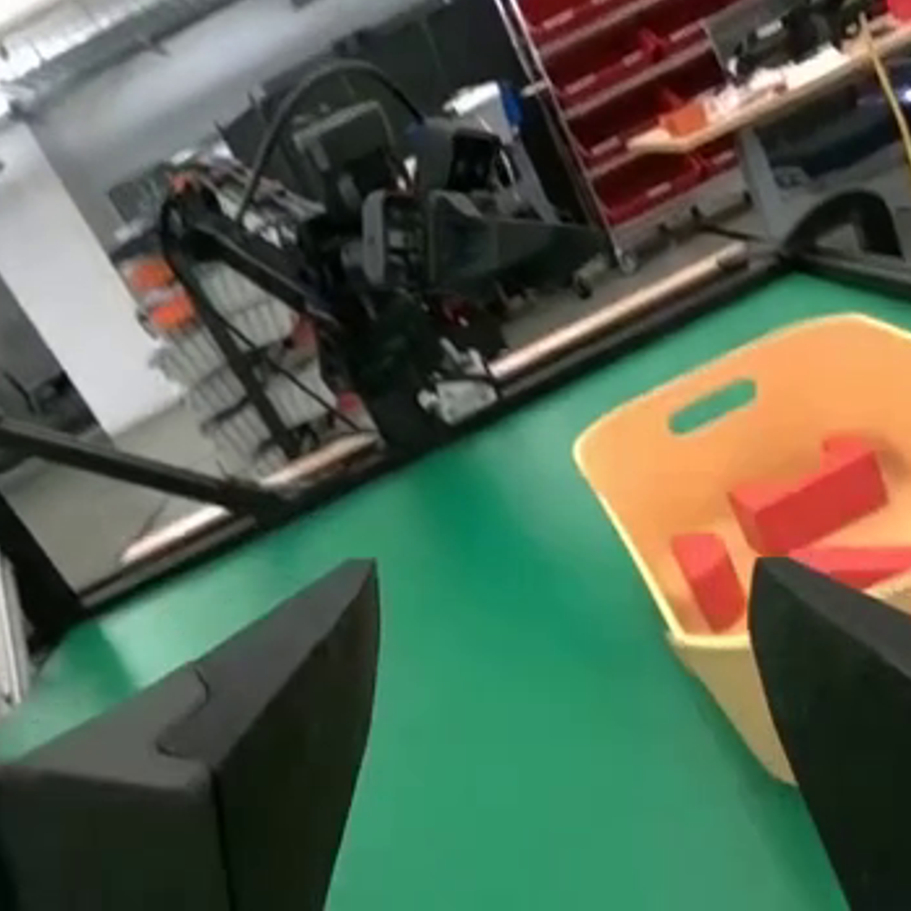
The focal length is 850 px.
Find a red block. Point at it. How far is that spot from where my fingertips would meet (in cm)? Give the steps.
Where the fingertips would meet: pixel (560, 591), depth ≈ 10.9 cm
Red block: pixel (792, 511), depth ≈ 36.5 cm
Forward = object depth - fingertip depth = 36.5 - 10.9 = 25.6 cm
Right of the fingertips ≈ 12.5 cm
Down from the fingertips ≈ 0.9 cm
Total distance = √(forward² + right² + down²) = √(25.6² + 12.5² + 0.9²) = 28.5 cm
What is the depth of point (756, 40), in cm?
238.4
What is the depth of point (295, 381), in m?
2.612
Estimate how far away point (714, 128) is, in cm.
223.9
